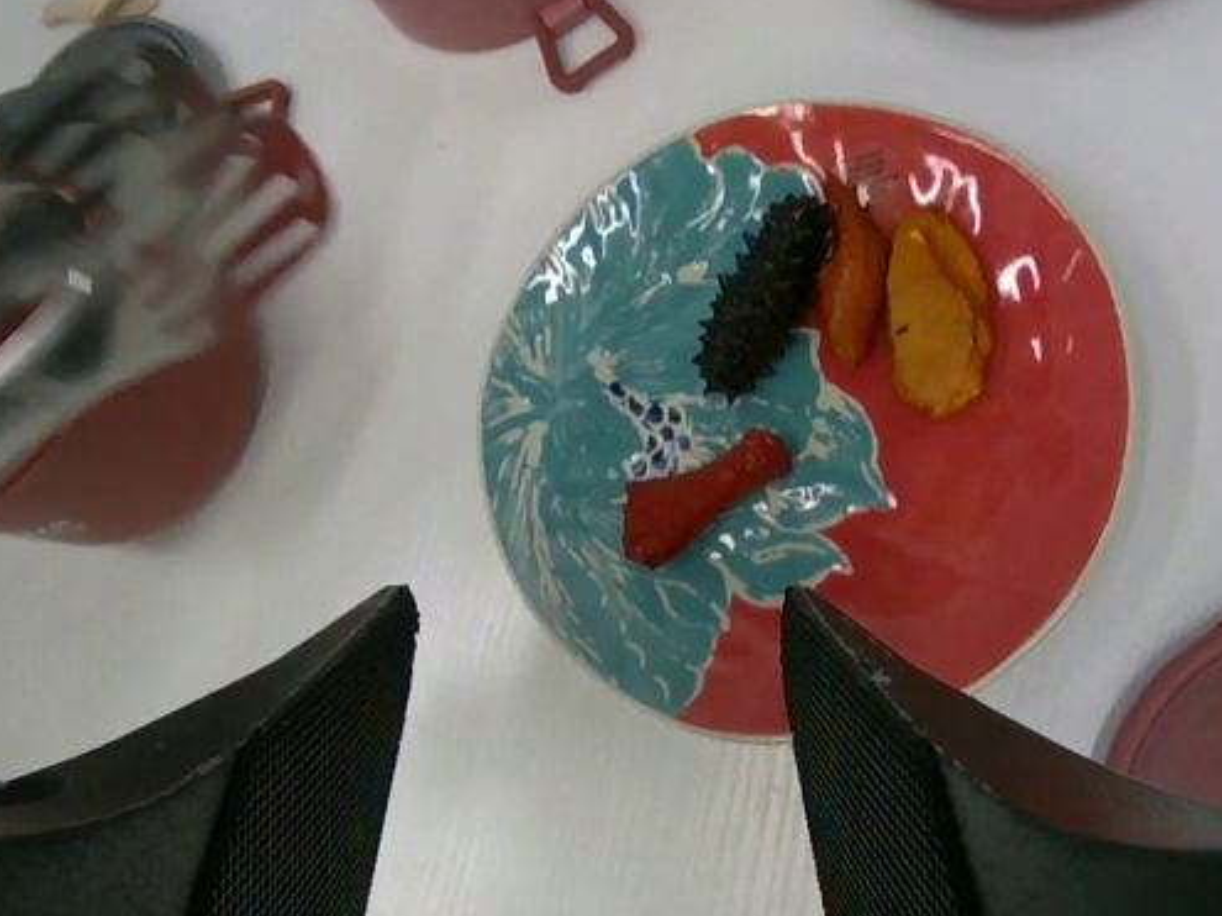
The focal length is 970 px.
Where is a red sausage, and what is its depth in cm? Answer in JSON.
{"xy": [702, 499], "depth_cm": 31.7}
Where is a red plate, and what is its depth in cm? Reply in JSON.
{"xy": [1010, 487], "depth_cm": 29.1}
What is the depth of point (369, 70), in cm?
44.6
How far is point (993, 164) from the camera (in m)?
0.304
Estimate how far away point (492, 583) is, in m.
0.367
